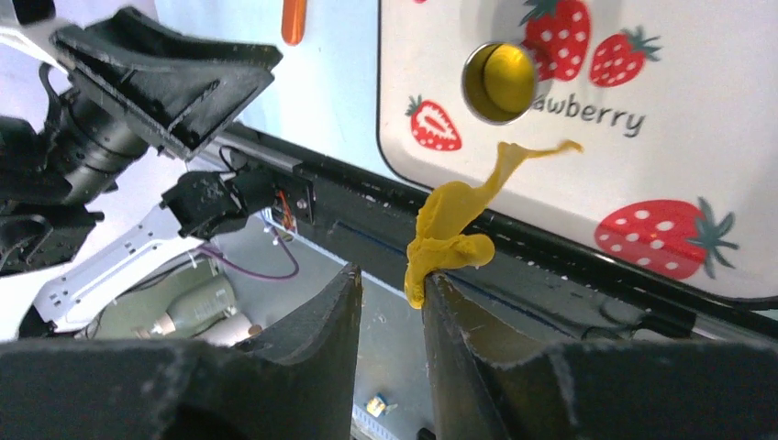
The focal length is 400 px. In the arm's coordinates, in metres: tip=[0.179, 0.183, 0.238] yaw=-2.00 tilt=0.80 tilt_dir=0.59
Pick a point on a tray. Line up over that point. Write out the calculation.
Tray: at (660, 199)
Spot straight below the gripper: (586, 137)
Error right in the image ≈ 0.058 m
Error up in the image ≈ -0.034 m
Image right, in the arm's axes = (cos(yaw), sin(yaw)) = (cos(-2.00), sin(-2.00)) = (-0.416, -0.909)
Image up, in the arm's axes = (-sin(yaw), cos(yaw)) = (0.909, -0.416)
Move = error right * image right + error up * image up = 0.058 * (-0.416, -0.909) + (-0.034) * (0.909, -0.416) = (-0.055, -0.039) m
New position = tip + move = (0.179, 0.183) + (-0.055, -0.039) = (0.124, 0.144) m
Distance to move = sqrt((-0.055)^2 + (-0.039)^2) = 0.067 m
Lined up already (within 0.02 m)? 0.067 >= 0.02, so no
